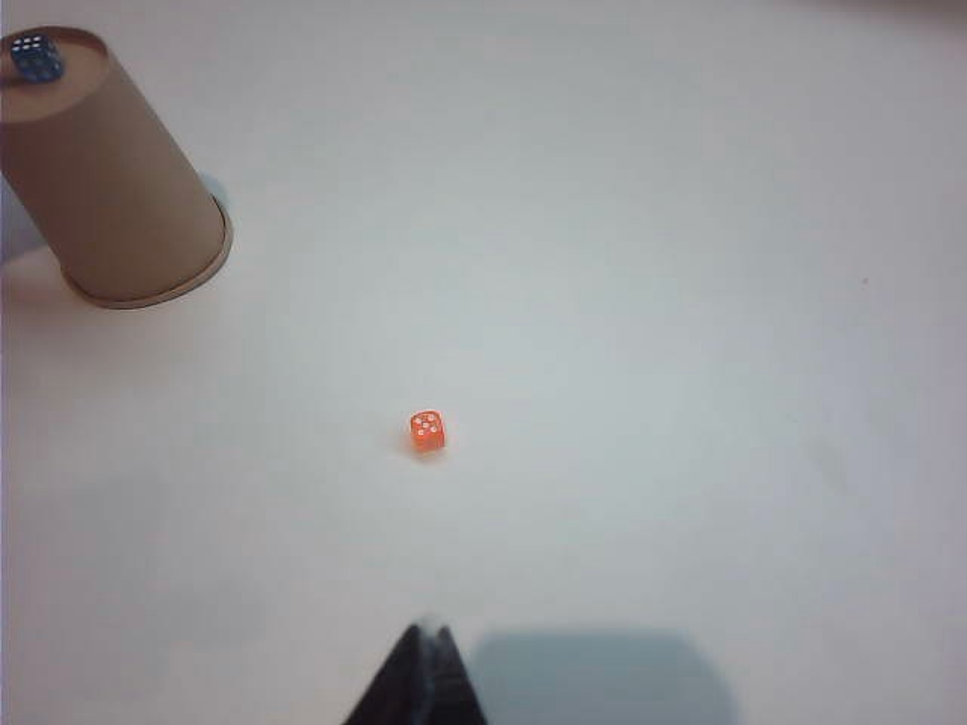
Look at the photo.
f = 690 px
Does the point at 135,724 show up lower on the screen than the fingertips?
yes
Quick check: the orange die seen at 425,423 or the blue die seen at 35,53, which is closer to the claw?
orange die
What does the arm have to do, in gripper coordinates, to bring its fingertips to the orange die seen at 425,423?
left: 2.0 cm, down: 7.7 cm, forward: 15.0 cm
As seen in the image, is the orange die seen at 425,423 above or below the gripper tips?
above
